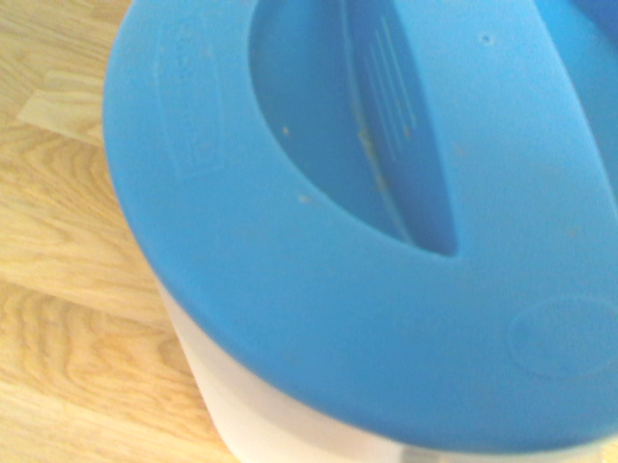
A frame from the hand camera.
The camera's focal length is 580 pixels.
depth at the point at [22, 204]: 36 centimetres
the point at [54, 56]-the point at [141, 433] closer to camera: the point at [141, 433]
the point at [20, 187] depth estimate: 37 centimetres
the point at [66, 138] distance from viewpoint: 39 centimetres
